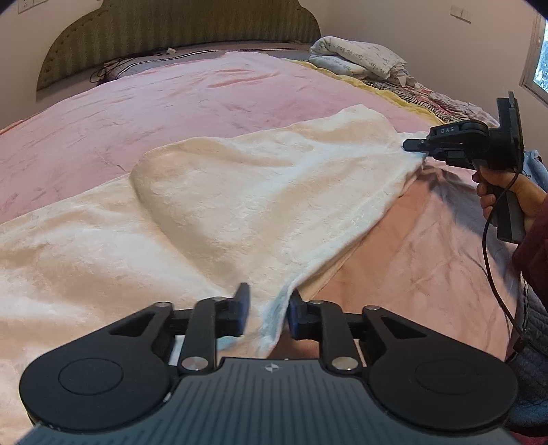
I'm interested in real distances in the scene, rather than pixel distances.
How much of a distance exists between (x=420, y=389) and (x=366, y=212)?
184 mm

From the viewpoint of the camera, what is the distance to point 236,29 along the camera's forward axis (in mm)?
1282

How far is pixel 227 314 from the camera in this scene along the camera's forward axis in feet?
0.316

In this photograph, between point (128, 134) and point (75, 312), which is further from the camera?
point (128, 134)

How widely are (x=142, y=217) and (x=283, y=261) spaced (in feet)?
0.374

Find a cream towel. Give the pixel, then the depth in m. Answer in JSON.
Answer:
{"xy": [239, 205], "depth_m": 0.188}

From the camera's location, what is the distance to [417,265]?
0.196m

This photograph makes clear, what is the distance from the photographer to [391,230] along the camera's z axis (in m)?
0.223

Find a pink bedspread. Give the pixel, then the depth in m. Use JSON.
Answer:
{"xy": [171, 102], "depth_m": 0.394}

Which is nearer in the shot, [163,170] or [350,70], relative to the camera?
[163,170]

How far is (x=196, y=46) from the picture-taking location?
119.8 cm

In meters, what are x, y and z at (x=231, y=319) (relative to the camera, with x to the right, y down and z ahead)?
(-0.015, 0.035, 0.093)

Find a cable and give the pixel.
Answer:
[487, 261]

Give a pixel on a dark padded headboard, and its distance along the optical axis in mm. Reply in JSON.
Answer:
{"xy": [171, 30], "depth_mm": 1027}

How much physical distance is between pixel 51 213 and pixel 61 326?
109mm

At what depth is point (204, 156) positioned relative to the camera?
0.680 feet

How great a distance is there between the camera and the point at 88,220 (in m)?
0.169

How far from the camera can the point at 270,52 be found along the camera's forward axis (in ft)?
3.678

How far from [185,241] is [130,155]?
0.613ft

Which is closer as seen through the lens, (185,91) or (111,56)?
(185,91)

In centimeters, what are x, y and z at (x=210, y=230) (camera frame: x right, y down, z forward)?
(-4.1, 0.0, 16.9)
